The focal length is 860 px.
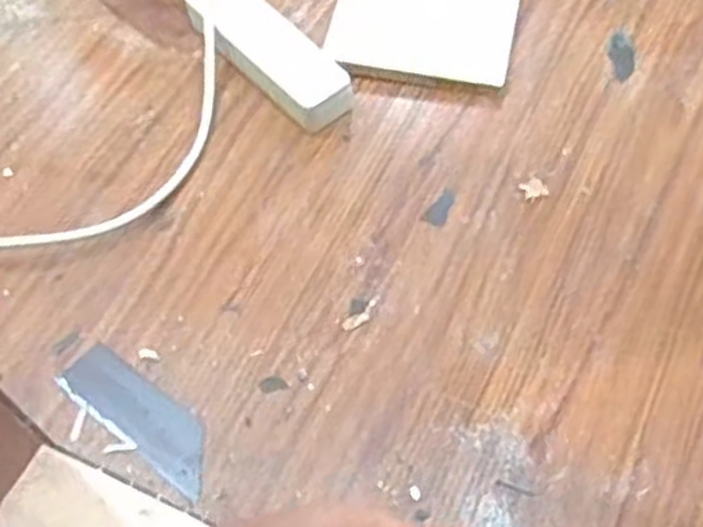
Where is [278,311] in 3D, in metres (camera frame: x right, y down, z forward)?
(-0.062, 0.043, 0.740)

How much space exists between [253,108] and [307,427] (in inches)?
13.00

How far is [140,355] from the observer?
0.721 metres

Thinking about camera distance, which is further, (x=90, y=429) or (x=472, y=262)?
(x=472, y=262)

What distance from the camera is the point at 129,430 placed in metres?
0.687

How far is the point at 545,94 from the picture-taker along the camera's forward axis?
0.853 metres

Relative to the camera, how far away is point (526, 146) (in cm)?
82.1

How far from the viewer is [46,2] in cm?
94.6

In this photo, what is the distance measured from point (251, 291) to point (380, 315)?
114mm

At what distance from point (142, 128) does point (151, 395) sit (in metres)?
0.281

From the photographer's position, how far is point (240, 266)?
30.14 inches

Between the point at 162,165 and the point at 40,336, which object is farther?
the point at 162,165

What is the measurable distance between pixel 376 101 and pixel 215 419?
1.141 feet

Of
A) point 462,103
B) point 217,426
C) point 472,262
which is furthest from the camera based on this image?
point 462,103

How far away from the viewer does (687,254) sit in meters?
0.756

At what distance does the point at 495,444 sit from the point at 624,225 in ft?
0.795

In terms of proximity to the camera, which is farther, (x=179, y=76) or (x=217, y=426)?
(x=179, y=76)

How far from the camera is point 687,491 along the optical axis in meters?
0.638

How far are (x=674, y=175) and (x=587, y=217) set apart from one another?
10.2cm

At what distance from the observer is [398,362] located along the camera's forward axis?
712 mm

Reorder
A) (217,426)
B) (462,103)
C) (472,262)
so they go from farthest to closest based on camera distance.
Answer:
(462,103), (472,262), (217,426)

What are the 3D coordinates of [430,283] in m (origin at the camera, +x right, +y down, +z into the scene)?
(0.069, 0.019, 0.751)

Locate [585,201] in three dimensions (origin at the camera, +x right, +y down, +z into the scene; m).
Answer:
(0.214, -0.054, 0.787)
